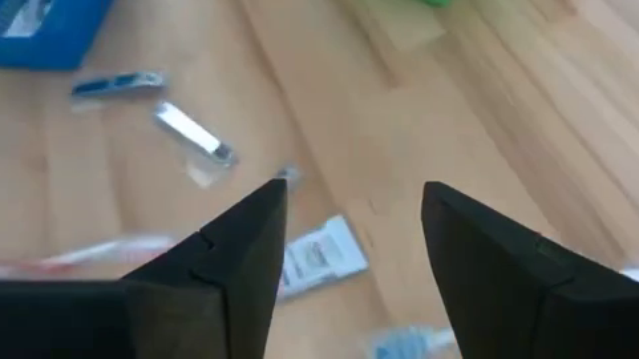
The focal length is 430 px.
Estimate the gripper-frame move that brings the fingertips to the white tube at (x=320, y=255). left by 1.2 cm, down by 10.9 cm and forward by 11.6 cm
